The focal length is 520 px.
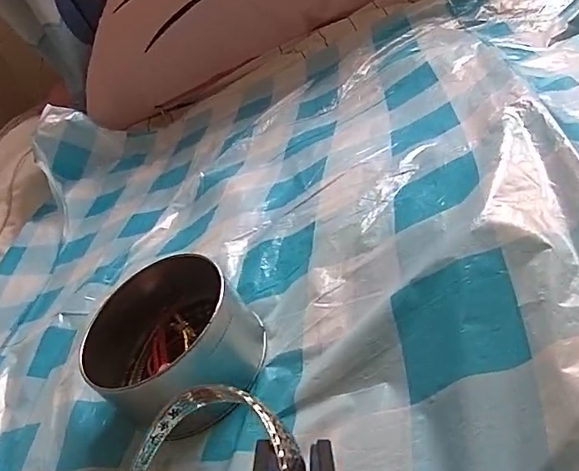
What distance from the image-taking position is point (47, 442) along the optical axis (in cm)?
29.3

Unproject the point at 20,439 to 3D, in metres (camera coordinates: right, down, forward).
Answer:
(-0.206, 0.145, 0.328)

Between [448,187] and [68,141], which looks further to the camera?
[68,141]

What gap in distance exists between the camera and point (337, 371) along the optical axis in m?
0.230

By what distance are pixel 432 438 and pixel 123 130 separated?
0.808 m

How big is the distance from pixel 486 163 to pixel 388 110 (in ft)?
0.683

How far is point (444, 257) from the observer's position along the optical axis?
0.226 meters

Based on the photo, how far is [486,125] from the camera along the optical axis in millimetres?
304

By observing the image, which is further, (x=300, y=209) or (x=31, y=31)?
(x=31, y=31)

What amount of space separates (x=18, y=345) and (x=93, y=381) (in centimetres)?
25.6

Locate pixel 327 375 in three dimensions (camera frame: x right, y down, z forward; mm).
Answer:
(18, 65, 233)

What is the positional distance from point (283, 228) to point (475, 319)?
192 millimetres

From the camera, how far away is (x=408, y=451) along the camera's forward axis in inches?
7.00

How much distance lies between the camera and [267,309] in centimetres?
30.3

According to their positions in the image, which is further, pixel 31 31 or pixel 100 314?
pixel 31 31

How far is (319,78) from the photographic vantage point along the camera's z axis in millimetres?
689

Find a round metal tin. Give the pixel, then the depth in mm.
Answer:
(166, 341), 300 mm

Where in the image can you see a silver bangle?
(200, 397)

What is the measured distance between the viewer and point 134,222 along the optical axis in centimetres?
60.2
